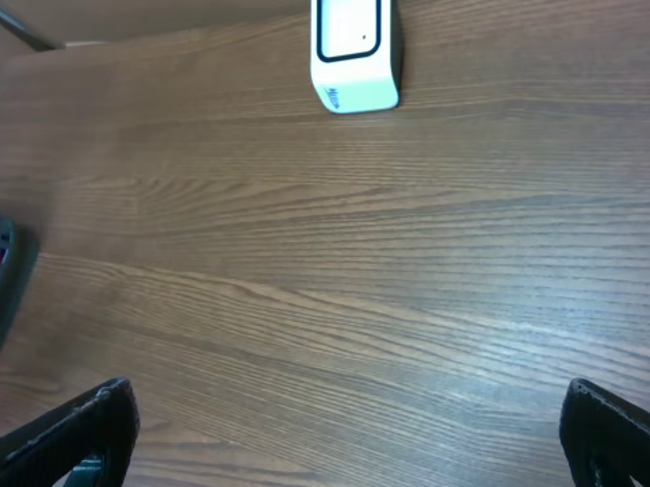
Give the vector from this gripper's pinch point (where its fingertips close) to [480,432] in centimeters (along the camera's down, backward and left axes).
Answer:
(12.1, -25.8, -12.3)

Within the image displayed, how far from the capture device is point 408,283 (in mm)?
418

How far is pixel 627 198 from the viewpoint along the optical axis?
1.180ft

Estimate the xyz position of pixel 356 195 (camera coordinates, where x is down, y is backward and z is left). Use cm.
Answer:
(-5.2, -47.2, -3.5)

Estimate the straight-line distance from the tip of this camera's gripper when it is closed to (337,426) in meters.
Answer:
0.337

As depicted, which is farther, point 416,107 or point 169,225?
point 169,225

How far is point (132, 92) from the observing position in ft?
2.290

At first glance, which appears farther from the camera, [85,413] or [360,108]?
[360,108]

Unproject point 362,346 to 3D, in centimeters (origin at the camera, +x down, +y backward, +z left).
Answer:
(9.9, -41.8, -3.6)

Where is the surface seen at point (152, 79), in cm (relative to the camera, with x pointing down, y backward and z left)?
(-25.4, -68.7, 26.5)

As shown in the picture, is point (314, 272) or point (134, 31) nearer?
point (314, 272)

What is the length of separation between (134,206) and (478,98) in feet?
1.513

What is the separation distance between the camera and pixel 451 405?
0.369 metres

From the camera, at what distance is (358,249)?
45.1cm

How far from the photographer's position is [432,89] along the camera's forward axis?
47.4 centimetres

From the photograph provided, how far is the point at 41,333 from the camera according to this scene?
60.9 cm

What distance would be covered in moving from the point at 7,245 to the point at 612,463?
73.3cm

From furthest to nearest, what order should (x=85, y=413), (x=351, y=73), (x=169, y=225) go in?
(x=169, y=225)
(x=351, y=73)
(x=85, y=413)

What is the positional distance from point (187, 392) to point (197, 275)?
133 mm

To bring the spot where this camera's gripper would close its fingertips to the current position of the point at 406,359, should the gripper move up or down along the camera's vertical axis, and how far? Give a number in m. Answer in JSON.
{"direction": "down", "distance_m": 0.071}

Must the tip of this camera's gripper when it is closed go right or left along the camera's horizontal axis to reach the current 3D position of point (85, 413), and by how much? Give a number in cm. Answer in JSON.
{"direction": "left", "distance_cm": 4.7}

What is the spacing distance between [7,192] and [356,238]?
640 mm

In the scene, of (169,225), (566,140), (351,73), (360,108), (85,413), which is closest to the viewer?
(85,413)

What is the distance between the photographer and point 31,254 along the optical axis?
2.166 ft

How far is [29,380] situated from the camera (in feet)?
1.940

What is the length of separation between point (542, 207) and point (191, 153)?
1.442 ft

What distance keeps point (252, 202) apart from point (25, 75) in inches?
25.42
